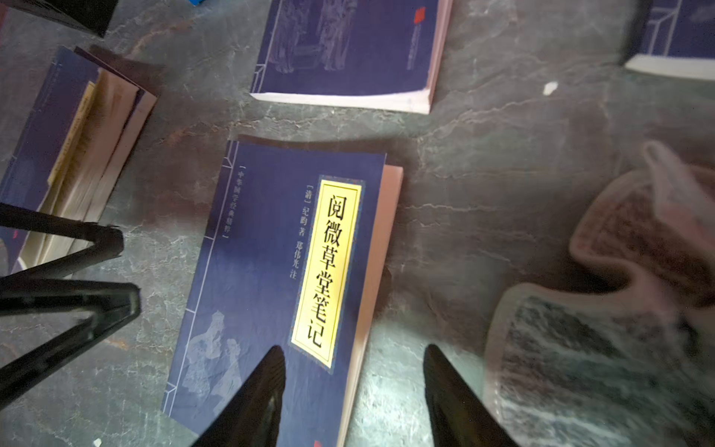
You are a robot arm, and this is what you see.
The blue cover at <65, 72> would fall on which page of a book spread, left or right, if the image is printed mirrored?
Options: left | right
right
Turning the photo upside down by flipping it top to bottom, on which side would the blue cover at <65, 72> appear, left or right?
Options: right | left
left
